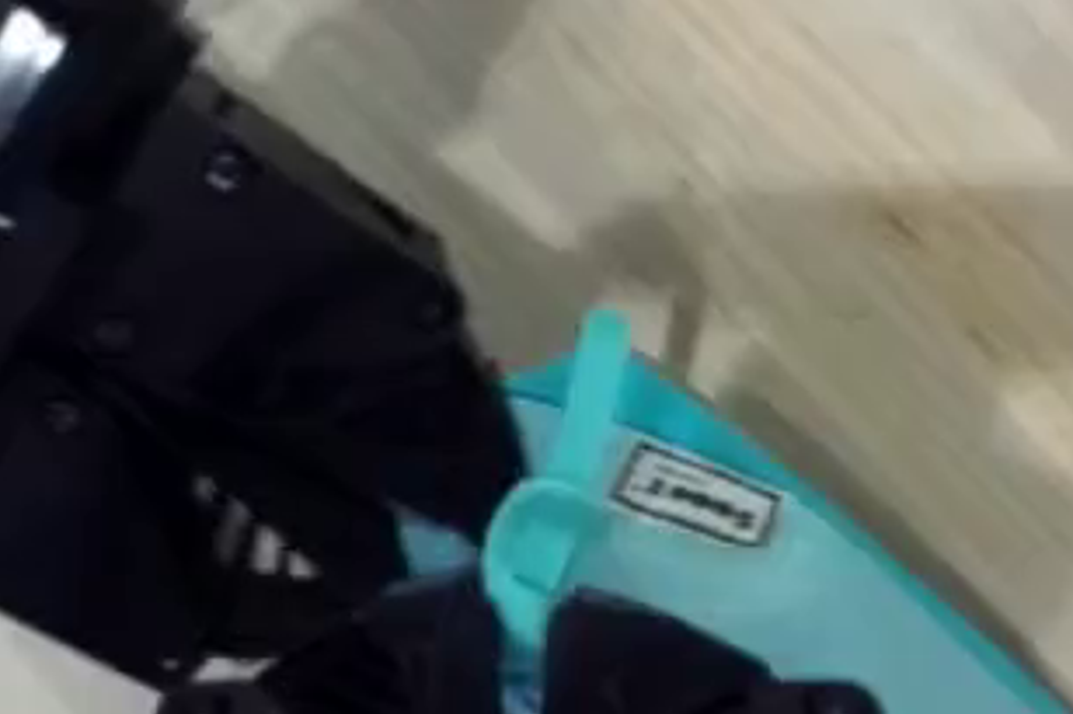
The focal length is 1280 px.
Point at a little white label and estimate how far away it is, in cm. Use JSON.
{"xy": [674, 485], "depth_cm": 25.5}
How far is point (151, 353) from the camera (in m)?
0.19
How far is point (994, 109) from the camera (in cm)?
27.8
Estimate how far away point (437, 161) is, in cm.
30.0
